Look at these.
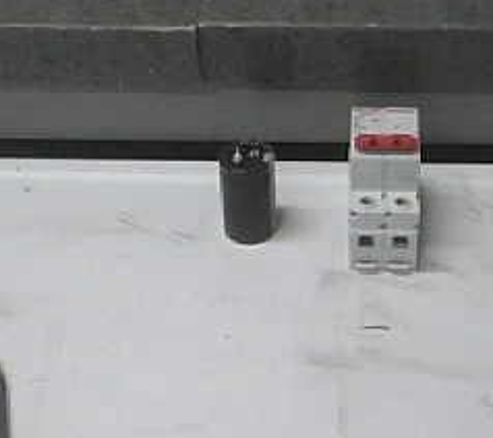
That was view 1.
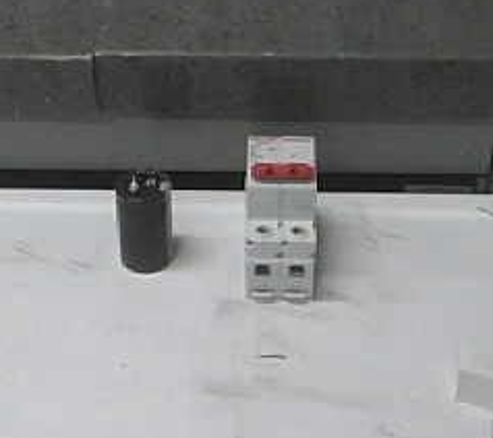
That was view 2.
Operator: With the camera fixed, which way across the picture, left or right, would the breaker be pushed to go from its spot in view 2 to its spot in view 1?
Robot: right
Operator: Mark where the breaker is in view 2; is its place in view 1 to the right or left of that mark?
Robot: right
